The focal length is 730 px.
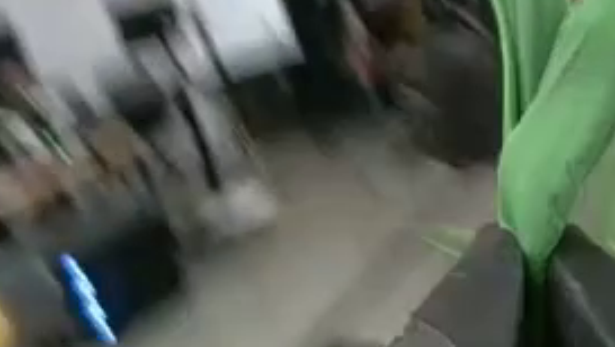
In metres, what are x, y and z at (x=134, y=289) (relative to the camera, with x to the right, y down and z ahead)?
(-0.756, 0.521, 3.579)

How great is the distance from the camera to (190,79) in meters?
4.469

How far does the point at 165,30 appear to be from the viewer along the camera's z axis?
14.325ft

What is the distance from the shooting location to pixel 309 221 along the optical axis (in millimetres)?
4247

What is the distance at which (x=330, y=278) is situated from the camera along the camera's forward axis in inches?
131.50

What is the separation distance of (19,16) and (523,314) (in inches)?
177.99

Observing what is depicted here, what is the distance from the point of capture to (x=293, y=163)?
17.135ft

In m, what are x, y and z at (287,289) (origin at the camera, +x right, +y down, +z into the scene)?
(-0.072, 0.518, 3.403)

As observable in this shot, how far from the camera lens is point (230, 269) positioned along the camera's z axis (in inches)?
154.06

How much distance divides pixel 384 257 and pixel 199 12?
1957mm

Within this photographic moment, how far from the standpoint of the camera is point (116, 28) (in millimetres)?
4222

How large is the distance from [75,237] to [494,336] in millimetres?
3581

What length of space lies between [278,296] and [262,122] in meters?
1.883

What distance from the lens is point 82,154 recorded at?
395.9cm

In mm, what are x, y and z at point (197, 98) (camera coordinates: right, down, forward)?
(-625, -454, 4553)

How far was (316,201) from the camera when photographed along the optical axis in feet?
14.855

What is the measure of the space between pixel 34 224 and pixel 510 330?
3912 mm
